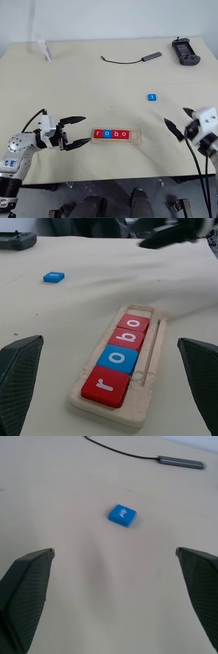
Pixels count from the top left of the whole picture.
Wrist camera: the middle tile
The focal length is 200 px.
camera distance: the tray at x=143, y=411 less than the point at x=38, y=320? Yes
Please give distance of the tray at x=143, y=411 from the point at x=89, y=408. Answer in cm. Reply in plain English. The point at x=89, y=408 lies at a distance from the tray at x=143, y=411 of about 4.1 cm.
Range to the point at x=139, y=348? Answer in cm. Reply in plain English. The camera is separated from the point at x=139, y=348 by 20.8 cm.
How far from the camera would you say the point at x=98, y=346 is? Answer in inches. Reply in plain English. The point at x=98, y=346 lies at roughly 8.3 in from the camera.
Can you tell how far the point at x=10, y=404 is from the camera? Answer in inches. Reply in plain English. Measured from the camera, the point at x=10, y=404 is 2.5 in away.
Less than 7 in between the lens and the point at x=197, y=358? Yes
